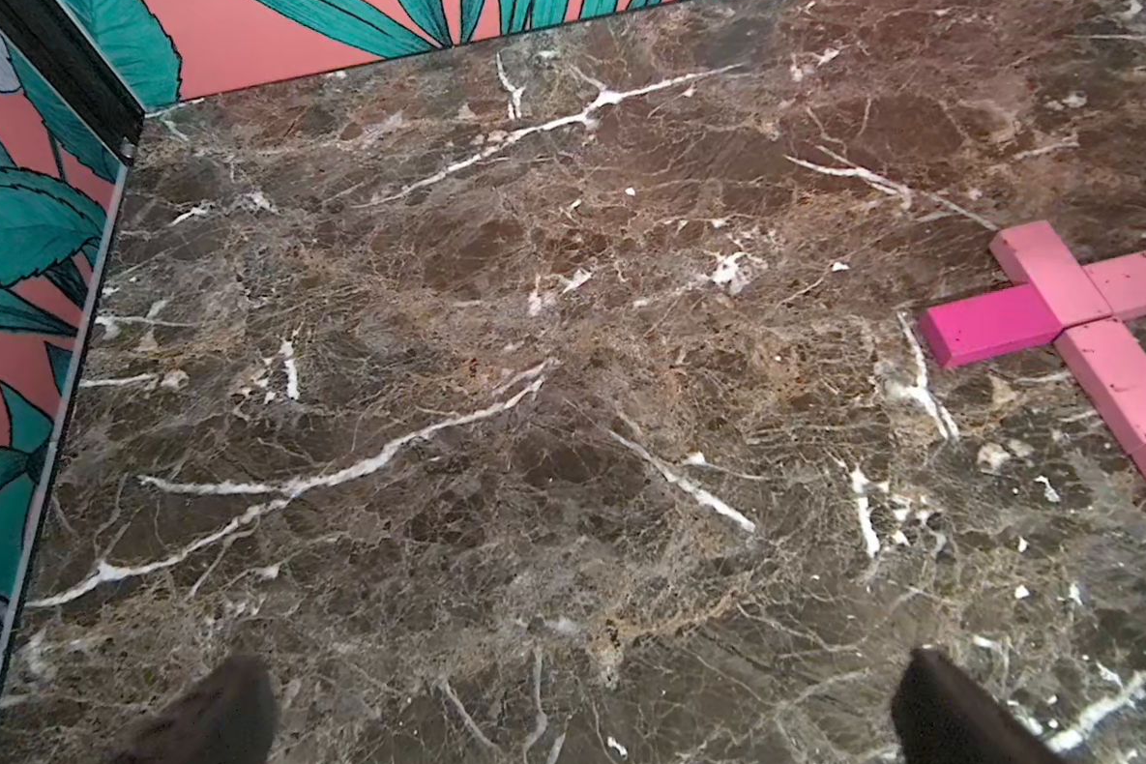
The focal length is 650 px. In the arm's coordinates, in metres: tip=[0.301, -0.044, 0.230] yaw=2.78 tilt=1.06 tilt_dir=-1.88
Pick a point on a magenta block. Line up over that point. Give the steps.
Magenta block: pixel (1006, 321)
Going straight down, the gripper lands at: (625, 747)
Error right in the image ≈ 0.205 m
Error up in the image ≈ 0.176 m
Image right, in the arm's axes = (cos(yaw), sin(yaw)) = (cos(2.78), sin(2.78)) = (-0.935, 0.354)
Image up, in the arm's axes = (-sin(yaw), cos(yaw)) = (-0.354, -0.935)
Move = error right × image right + error up × image up = 0.205 × (-0.935, 0.354) + 0.176 × (-0.354, -0.935) = (-0.254, -0.092) m
Goal = tip + move = (0.301, -0.044) + (-0.254, -0.092) = (0.047, -0.136) m
Length of the move = √((-0.254)² + (-0.092)²) = 0.270 m
Already lined up (within 0.02 m)? 0.270 ≥ 0.02, so no
